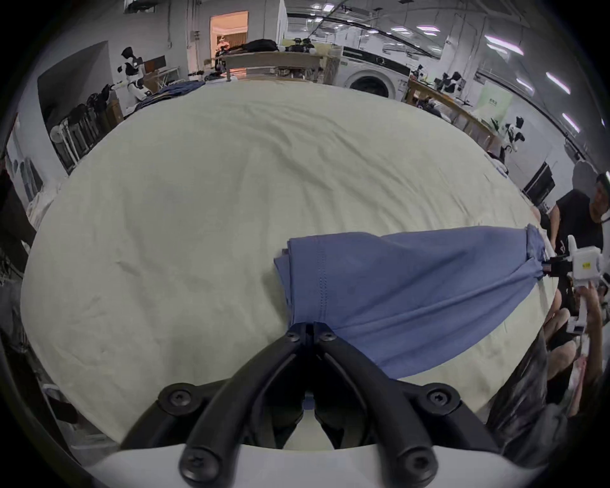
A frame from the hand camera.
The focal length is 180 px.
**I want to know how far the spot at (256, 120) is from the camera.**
Roughly 10.8 inches.

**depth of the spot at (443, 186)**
That's 9.4 inches.

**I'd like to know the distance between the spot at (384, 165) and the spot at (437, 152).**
Roughly 9.5 inches.

